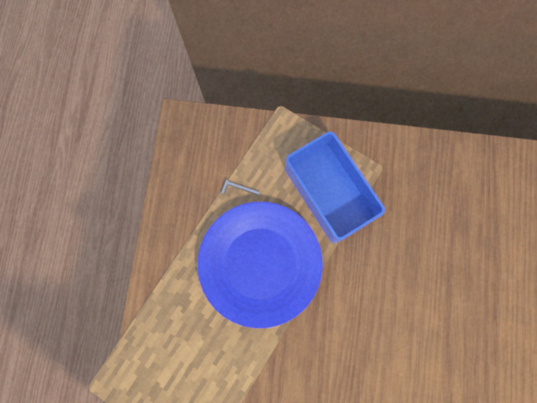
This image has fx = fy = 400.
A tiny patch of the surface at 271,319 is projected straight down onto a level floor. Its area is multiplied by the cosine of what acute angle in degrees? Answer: 24
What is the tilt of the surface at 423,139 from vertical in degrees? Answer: 90
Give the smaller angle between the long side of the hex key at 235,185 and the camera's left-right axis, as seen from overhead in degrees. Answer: 19
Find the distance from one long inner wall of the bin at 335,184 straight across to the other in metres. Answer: 0.097
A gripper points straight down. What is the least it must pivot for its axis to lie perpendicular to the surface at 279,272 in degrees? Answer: 0
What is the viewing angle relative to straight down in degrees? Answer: 11
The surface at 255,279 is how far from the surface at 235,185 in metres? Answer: 0.184
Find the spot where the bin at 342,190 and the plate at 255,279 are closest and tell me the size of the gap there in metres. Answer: 0.021
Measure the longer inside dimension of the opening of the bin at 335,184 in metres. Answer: 0.173
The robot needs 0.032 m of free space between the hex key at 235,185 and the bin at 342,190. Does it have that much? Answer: yes
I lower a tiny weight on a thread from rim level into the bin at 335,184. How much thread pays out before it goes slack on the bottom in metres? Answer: 0.057
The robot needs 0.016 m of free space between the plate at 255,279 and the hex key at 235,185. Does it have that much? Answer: yes
